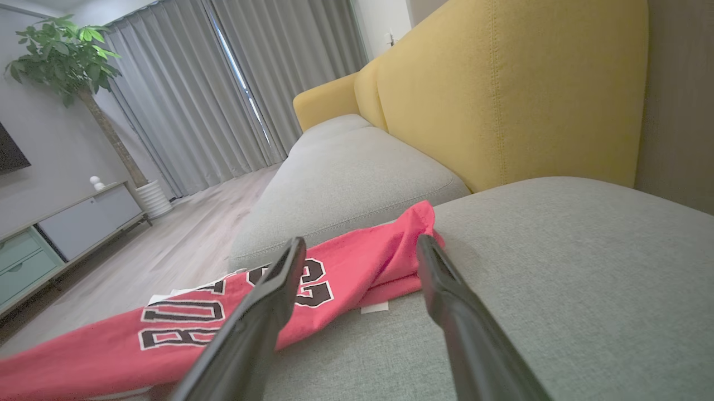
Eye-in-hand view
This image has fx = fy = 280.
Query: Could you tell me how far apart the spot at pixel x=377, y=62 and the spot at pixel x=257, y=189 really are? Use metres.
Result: 1.63 m
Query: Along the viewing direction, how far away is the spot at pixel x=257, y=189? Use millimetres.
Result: 2574 mm
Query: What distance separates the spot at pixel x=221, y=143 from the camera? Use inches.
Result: 135 in
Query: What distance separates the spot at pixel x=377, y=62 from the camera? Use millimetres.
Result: 1446 mm
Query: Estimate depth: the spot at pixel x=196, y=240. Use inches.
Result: 72 in
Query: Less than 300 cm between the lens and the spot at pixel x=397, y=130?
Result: Yes
